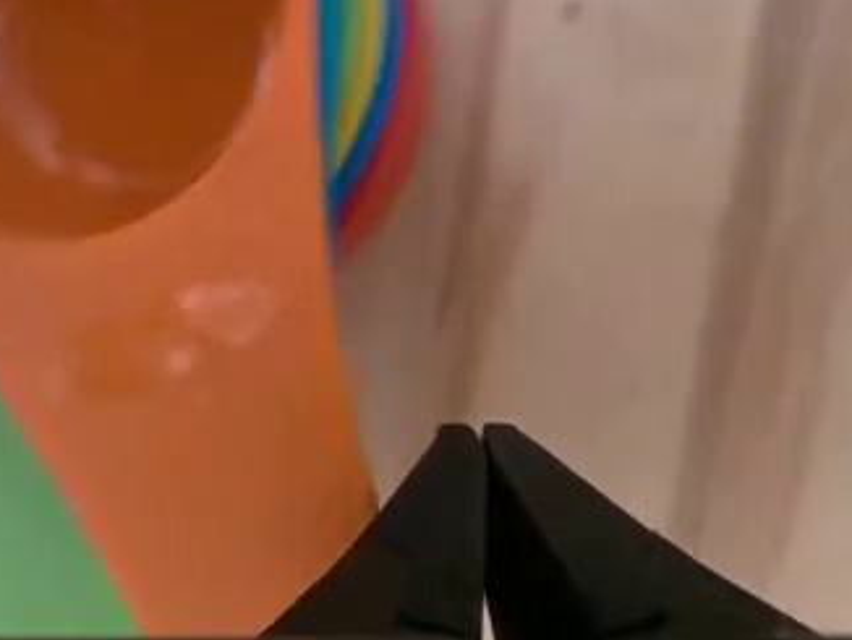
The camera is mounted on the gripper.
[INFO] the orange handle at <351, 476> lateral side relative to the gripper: Left.
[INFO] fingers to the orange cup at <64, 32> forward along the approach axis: 0.022 metres.
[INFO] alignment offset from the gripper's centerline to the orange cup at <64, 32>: 0.056 metres to the left, 0.054 metres up.
